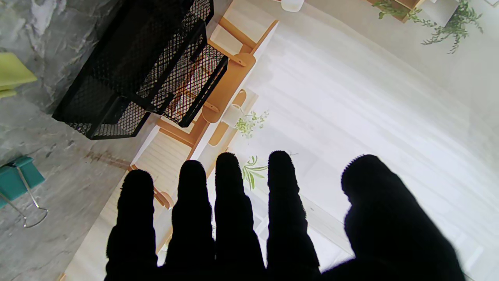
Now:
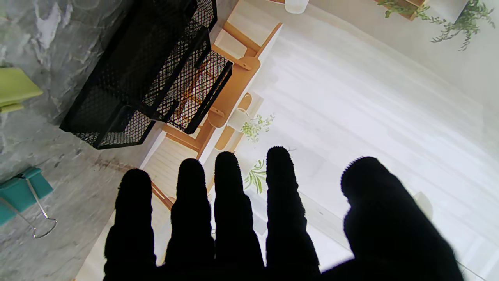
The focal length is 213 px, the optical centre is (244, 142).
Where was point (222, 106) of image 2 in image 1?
[217, 101]
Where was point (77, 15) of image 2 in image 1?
[73, 2]
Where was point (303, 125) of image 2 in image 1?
[296, 123]
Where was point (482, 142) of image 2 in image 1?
[468, 142]
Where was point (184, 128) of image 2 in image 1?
[179, 122]
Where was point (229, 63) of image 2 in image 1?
[225, 57]
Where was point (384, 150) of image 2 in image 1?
[376, 150]
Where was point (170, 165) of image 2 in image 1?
[162, 159]
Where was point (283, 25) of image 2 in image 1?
[279, 22]
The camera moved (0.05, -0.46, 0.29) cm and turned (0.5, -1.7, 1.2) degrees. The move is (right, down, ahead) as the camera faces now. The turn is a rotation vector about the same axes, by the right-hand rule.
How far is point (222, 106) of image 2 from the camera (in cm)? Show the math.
Same point in image 1: (217, 101)
Lens distortion: small
Without the rotation = (217, 101) rotated by (-0.5, 1.7, -1.2) degrees = (223, 104)
Parallax in y = 104 − 106 = -2 px, too small to triangulate
Depth by eye ≈ 48.4 cm
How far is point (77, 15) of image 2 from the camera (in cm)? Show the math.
Same point in image 1: (73, 2)
Lens distortion: small
Without the rotation = (73, 2) rotated by (-0.5, 1.7, -1.2) degrees = (81, 11)
Parallax in x = 81 − 77 = 4 px, too small to triangulate
Depth by eye ≈ 15.2 cm
